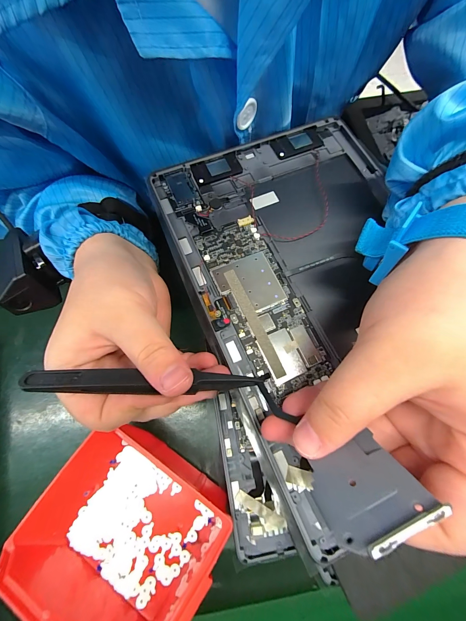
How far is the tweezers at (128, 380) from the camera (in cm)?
13.4
